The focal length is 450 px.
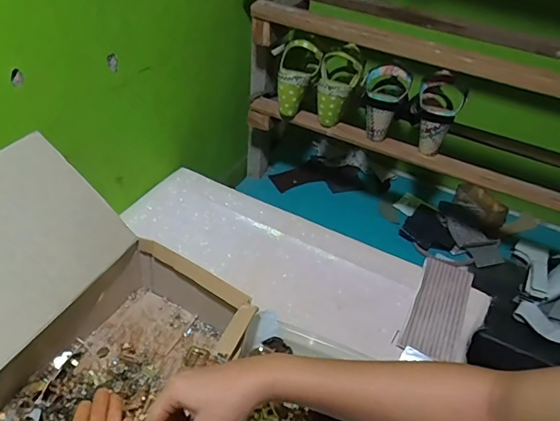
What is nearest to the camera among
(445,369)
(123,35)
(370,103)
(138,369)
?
(445,369)

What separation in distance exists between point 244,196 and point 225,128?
0.26 metres

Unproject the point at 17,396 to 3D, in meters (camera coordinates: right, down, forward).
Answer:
(-0.305, 0.215, 0.533)

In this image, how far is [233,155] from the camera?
43.52 inches

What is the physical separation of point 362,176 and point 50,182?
822 mm

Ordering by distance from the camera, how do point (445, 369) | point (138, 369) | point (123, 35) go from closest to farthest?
1. point (445, 369)
2. point (138, 369)
3. point (123, 35)

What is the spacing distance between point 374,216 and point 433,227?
139 mm

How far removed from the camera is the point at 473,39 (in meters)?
0.82

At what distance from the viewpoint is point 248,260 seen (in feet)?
2.52

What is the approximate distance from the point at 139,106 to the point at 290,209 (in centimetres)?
49.2

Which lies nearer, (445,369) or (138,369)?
(445,369)

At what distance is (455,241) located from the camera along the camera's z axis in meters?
1.02

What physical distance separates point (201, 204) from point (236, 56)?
355mm

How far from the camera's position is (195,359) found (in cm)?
61.1

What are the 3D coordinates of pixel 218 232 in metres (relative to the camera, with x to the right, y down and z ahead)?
(-0.109, 0.039, 0.811)

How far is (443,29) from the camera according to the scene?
846mm

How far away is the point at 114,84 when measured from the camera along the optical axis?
2.273 ft

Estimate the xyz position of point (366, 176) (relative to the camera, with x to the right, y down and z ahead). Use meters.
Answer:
(0.231, -0.090, 1.209)

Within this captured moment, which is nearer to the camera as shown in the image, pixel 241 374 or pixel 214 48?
pixel 241 374

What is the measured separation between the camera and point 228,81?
992 millimetres

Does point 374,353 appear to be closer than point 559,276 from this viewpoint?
Yes

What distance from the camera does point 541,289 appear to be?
0.89 meters

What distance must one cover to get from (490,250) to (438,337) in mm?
426
